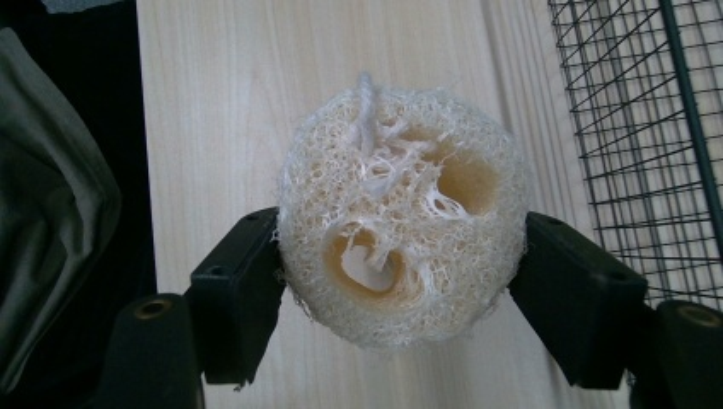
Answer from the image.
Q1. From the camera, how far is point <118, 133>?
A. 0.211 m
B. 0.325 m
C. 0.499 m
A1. B.

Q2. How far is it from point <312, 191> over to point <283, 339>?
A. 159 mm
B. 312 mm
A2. A.

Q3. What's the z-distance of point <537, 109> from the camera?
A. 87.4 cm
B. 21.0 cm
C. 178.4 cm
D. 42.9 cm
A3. B.

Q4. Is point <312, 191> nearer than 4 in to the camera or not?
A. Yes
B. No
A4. A.

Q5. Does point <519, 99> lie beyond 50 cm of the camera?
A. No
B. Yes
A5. A.

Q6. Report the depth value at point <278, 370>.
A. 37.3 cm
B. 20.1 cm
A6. B.

